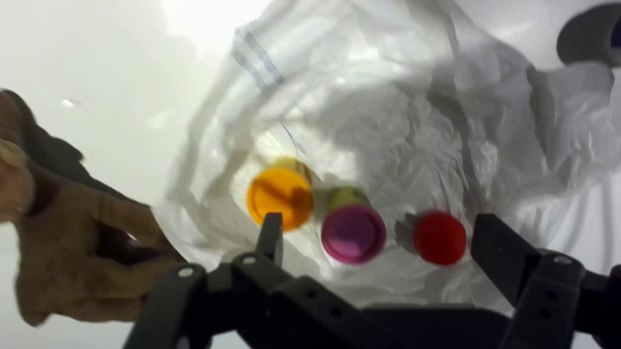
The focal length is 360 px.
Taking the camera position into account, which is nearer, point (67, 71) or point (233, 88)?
point (233, 88)

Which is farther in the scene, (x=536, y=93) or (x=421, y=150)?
(x=421, y=150)

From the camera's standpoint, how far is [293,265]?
0.334 m

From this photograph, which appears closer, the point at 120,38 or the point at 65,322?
the point at 120,38

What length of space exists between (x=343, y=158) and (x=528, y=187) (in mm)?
148

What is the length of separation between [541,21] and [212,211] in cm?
29.0

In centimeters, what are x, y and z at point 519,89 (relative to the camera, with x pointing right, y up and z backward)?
(14.2, 5.9, -24.4)

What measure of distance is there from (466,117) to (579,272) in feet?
0.587

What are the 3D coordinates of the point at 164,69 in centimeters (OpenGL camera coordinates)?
(-12.0, 8.8, -29.1)

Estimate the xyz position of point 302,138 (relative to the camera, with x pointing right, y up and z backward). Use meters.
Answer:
(-0.008, 0.032, -0.301)

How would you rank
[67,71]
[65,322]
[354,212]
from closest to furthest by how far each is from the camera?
[354,212], [67,71], [65,322]

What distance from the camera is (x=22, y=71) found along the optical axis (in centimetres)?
29.5

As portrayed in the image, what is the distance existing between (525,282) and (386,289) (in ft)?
0.753

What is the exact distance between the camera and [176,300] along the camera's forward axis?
95 mm

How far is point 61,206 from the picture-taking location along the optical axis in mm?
284

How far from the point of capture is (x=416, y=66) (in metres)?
0.255

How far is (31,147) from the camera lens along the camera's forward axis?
0.317m

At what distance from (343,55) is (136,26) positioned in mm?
164

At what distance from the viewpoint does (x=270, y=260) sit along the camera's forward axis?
0.119 m

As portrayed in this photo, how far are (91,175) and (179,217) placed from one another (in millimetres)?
142

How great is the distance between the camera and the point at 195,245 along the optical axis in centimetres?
25.2

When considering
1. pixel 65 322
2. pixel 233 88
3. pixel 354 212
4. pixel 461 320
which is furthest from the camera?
pixel 65 322

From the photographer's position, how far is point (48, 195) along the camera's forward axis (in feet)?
0.929
